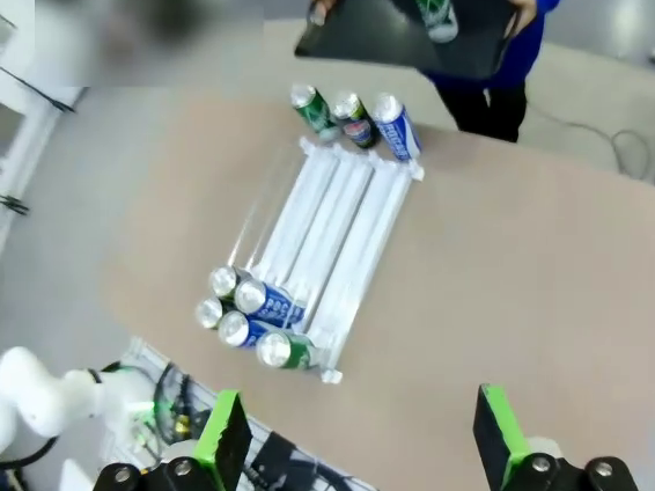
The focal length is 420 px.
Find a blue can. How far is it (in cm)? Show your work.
Position in the image: (266, 302)
Edge pixels: (262, 320), (276, 287)
Size in the image = √((276 − 262)² + (320 − 287)²) = 36 px
Physical size ≈ 5.1 cm
Distance from the camera = focal length × physical size ÷ size in the image = 420 × 5.1 ÷ 36 = 59.5 cm
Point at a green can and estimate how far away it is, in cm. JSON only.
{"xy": [307, 100], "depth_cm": 65.3}
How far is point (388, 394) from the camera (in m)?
0.62
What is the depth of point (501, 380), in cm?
57.3
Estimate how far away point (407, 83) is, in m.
1.83
